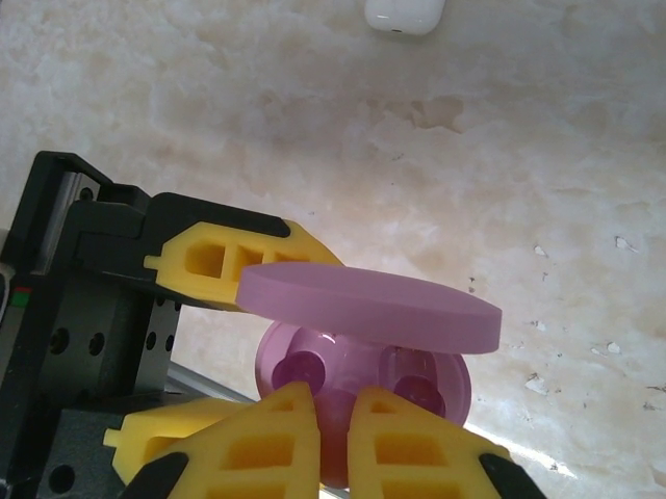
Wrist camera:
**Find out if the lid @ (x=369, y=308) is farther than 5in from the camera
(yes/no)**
No

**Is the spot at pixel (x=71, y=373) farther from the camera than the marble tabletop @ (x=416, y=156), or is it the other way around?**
marble tabletop @ (x=416, y=156)

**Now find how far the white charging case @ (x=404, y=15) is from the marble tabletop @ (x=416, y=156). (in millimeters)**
105

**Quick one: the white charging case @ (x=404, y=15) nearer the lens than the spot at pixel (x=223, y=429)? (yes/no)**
No

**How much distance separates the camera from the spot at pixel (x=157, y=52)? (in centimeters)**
39.7

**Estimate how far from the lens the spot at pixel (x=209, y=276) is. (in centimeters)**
11.9

